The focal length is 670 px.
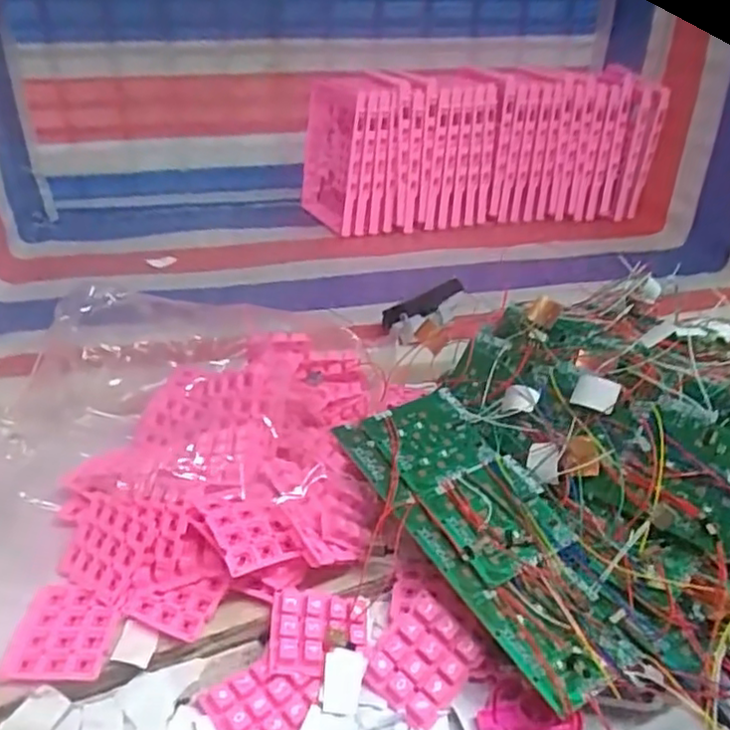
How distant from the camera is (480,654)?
37.8 cm

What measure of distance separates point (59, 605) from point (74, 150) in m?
0.60

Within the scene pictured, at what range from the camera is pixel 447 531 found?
40.1 centimetres

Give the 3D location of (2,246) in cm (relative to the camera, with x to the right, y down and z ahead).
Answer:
(-39.0, -12.8, 72.4)

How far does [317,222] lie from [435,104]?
20.6 centimetres

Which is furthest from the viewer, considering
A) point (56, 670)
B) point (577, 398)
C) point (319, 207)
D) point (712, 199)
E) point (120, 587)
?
point (319, 207)

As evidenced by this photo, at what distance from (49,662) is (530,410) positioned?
12.79 inches

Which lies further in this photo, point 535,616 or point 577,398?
point 577,398

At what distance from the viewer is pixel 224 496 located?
16.18 inches

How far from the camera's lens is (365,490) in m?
0.43

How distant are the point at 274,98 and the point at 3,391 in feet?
1.62

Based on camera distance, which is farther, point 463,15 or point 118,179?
point 463,15

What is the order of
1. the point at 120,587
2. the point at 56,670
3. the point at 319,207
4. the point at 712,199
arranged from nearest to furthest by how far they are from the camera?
the point at 56,670 < the point at 120,587 < the point at 712,199 < the point at 319,207

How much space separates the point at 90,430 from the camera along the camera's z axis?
524mm

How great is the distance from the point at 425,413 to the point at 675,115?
23.42 inches

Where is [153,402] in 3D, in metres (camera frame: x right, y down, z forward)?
(-0.162, 0.029, 0.516)

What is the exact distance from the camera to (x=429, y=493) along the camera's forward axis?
0.42 m

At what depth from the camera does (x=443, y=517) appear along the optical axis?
0.41 meters

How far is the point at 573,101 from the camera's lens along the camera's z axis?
0.82m

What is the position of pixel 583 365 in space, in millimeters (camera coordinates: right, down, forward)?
(150, 0, 460)

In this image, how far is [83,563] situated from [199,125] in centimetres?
60.9

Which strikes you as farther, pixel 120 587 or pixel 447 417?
pixel 447 417

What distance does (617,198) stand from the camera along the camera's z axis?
0.89 m
